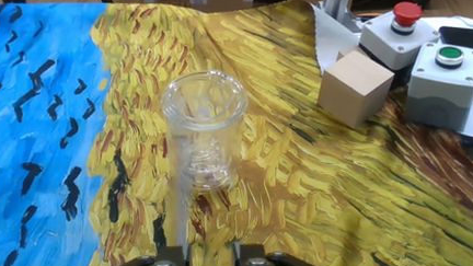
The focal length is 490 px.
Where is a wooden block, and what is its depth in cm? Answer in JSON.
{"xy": [355, 84], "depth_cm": 57.4}
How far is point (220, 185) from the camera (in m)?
0.53
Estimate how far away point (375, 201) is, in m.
0.53
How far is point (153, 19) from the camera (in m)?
0.74
